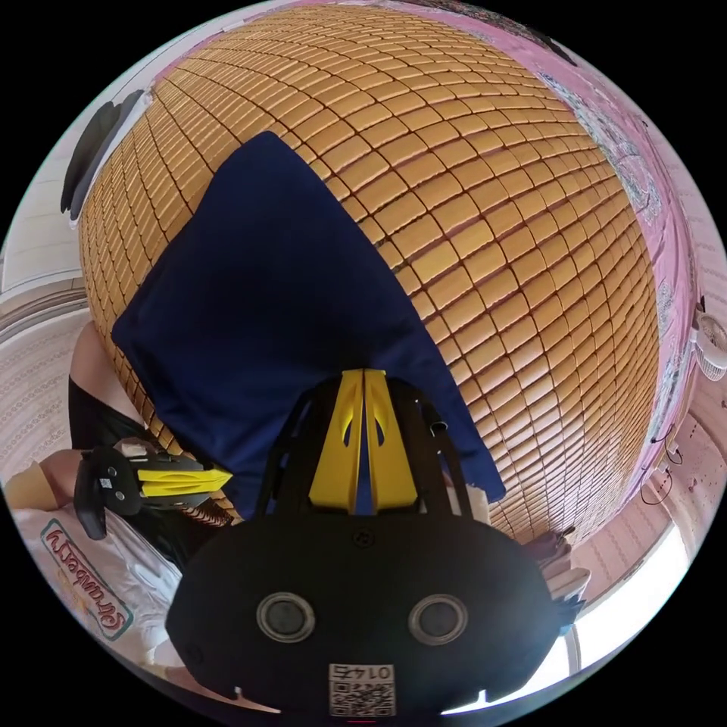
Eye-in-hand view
**Question:** I'd like the distance from the camera to the spot at pixel (296, 354).
**Answer:** In camera coordinates, the spot at pixel (296, 354) has a depth of 143 millimetres.

**Question:** Is the spot at pixel (204, 221) more distant from the camera than 85 millimetres?
**Answer:** Yes

**Question:** Looking at this photo, what's the depth of the spot at pixel (191, 390)?
**Answer:** In this image, the depth of the spot at pixel (191, 390) is roughly 157 millimetres.

**Question:** Which one's nearer, the spot at pixel (230, 216) or the spot at pixel (191, 418)?
**Answer:** Of the spot at pixel (230, 216) and the spot at pixel (191, 418), the one in front from the camera's view is the spot at pixel (230, 216).

**Question:** Find the distance between the spot at pixel (296, 354) and the spot at pixel (232, 453).
**Answer:** The direct distance between the spot at pixel (296, 354) and the spot at pixel (232, 453) works out to 124 millimetres.

**Question:** Along the viewing direction, how far away is the spot at pixel (244, 428)?
**Answer:** The z-distance from the camera to the spot at pixel (244, 428) is 163 millimetres.

**Question:** What's the range from the camera to the spot at pixel (232, 453)?
**Answer:** The spot at pixel (232, 453) appears at a camera distance of 172 millimetres.

